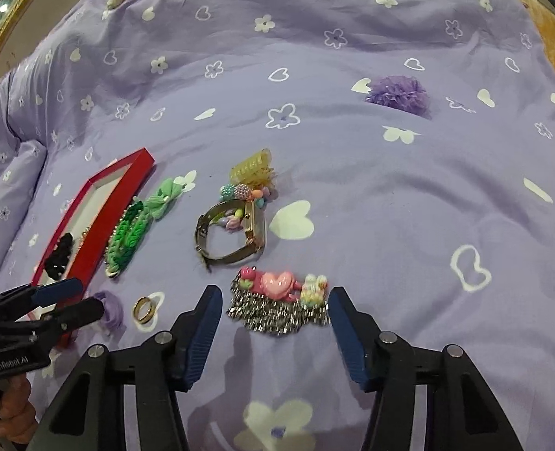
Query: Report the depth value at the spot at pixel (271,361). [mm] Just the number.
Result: 123
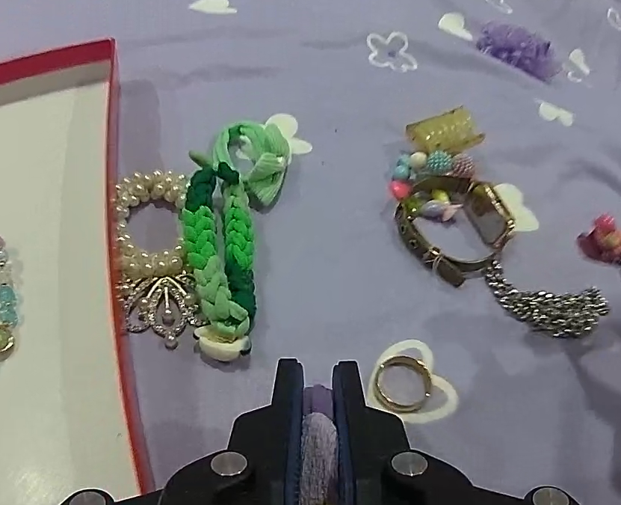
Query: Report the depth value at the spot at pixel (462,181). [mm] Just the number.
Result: 244
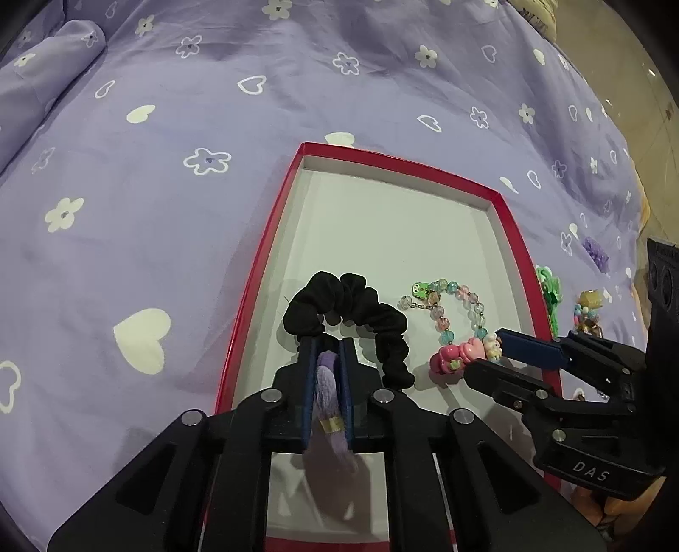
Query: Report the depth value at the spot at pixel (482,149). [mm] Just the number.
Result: 305
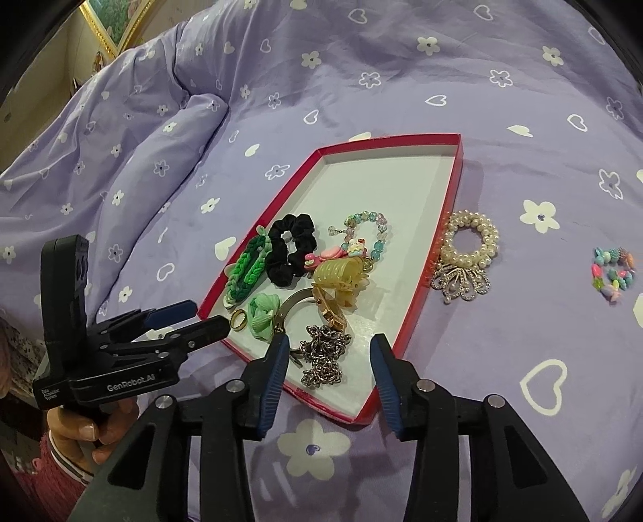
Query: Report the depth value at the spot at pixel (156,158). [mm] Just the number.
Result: 475
